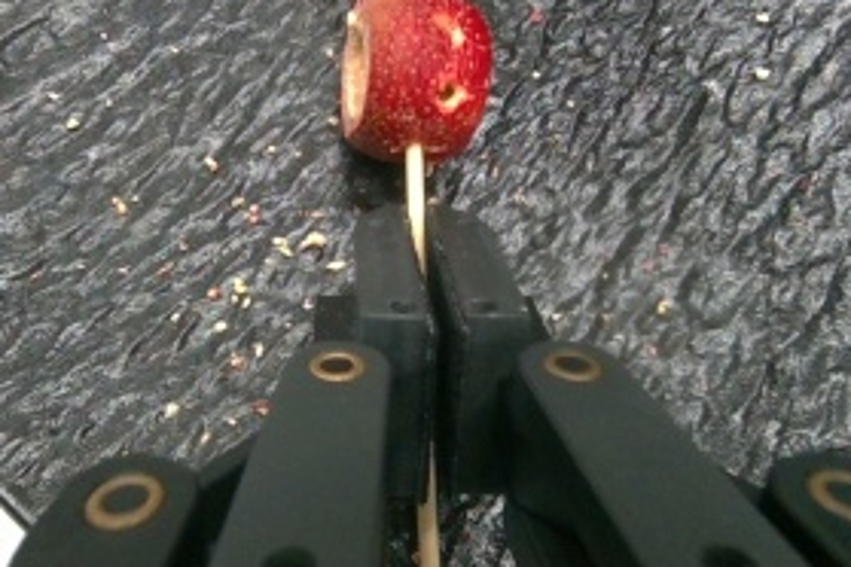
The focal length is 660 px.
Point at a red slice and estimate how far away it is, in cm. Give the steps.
Position in the image: (416, 47)
Opposite edges: (346, 64), (489, 80)
Span in the image = √((489 - 346)² + (80 - 64)²) = 144 px
True span ≈ 2.2 cm
Distance = focal length × true span / span in the image = 660 × 2.2 / 144 = 10.1 cm
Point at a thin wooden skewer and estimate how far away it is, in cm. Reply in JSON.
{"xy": [425, 519], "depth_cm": 8.2}
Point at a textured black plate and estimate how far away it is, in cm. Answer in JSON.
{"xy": [736, 214], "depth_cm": 12.2}
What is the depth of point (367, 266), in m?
0.088
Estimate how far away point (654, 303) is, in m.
0.116
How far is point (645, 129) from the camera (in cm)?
12.9
